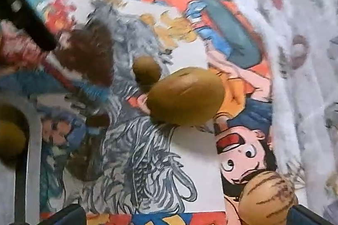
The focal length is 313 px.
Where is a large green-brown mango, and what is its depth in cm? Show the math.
Pixel: (185, 101)
Endpoints: (146, 97), (224, 97)
Size in the image = 224 - 146 = 78 px
Real size ≈ 7.2 cm
Distance from the camera = focal length · real size / size in the image = 313 · 7.2 / 78 = 28.9 cm
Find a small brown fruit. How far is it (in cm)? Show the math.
Pixel: (146, 70)
Endpoints: (134, 76), (158, 64)
Size in the image = √((158 - 134)² + (76 - 64)²) = 27 px
Real size ≈ 2.6 cm
Distance from the camera = focal length · real size / size in the image = 313 · 2.6 / 27 = 30.1 cm
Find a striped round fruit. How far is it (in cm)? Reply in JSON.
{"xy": [267, 204], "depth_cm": 25.8}
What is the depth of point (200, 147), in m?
0.307
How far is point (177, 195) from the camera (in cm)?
27.4
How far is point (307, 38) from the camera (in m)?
0.317
